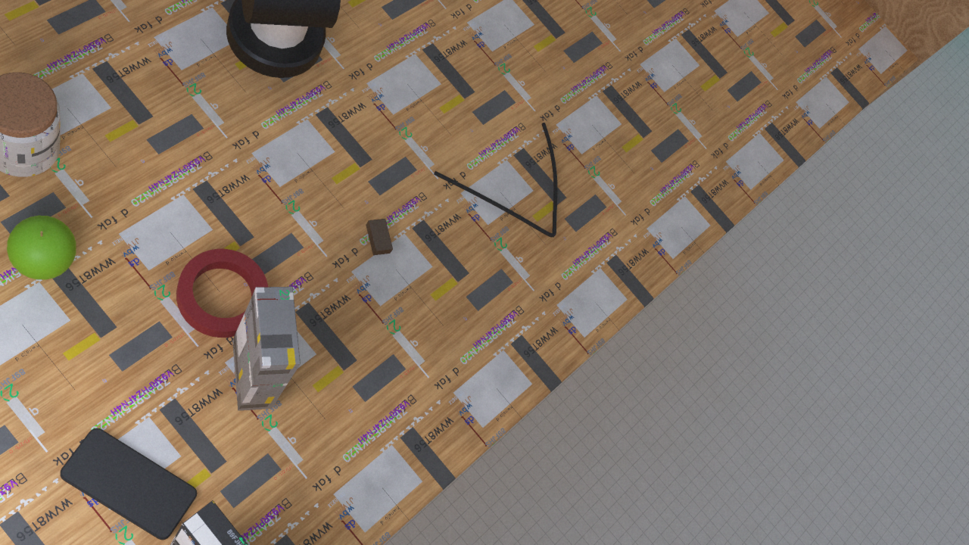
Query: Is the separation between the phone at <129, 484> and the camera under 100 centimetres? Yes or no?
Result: No.
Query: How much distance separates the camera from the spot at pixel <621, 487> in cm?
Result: 231
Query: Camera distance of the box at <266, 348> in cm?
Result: 117
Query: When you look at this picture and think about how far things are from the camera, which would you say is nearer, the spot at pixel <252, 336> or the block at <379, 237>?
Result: spot at pixel <252, 336>
